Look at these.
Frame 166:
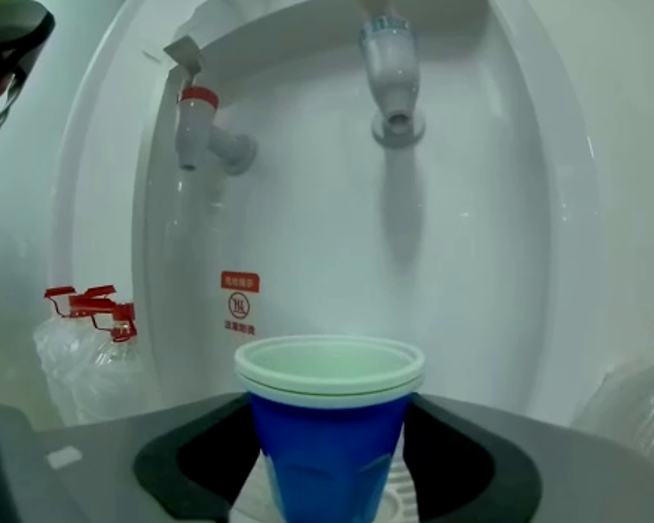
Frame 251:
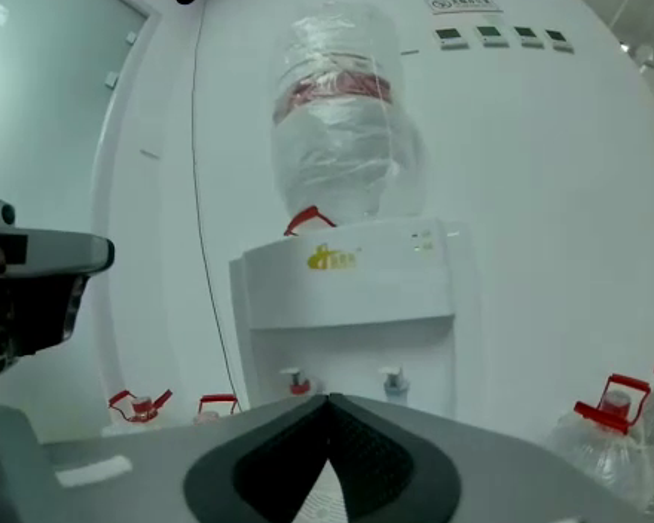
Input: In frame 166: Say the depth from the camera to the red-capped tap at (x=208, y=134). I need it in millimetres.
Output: 116 millimetres
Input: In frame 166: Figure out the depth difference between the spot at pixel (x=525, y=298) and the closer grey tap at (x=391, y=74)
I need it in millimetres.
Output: 28 millimetres
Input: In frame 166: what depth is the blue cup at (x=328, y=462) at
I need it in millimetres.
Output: 59 millimetres
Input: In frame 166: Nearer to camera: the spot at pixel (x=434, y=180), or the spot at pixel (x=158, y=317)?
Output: the spot at pixel (x=434, y=180)
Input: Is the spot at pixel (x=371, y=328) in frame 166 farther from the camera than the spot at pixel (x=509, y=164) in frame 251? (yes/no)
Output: no
